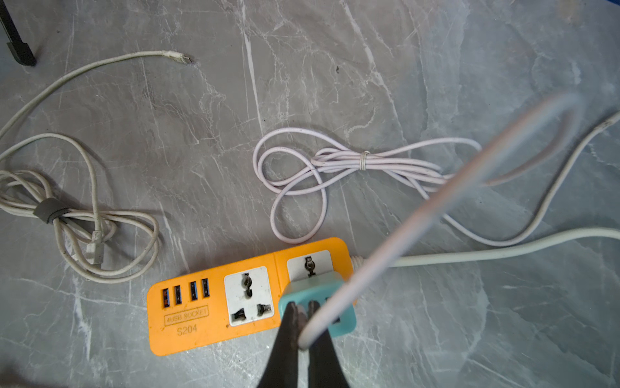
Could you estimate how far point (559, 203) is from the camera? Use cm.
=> approximately 19.4cm
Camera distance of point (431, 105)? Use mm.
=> approximately 220mm
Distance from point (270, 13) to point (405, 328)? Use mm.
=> approximately 332mm
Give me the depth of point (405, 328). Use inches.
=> approximately 7.1in
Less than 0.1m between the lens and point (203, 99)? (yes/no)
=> no
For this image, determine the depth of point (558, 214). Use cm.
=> approximately 19.2cm
